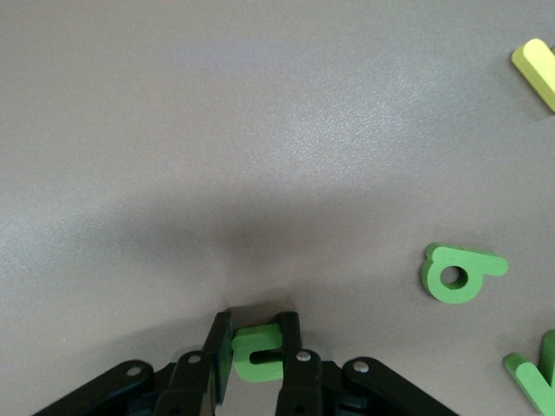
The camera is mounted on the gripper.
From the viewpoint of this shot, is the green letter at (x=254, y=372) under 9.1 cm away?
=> no
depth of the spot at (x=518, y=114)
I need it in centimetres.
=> 14.2 cm
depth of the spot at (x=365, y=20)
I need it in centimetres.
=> 14.2 cm
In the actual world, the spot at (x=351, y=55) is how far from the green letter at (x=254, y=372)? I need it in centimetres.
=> 14.4 cm
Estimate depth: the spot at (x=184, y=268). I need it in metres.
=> 0.156 m
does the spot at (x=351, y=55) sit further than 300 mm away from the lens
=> no
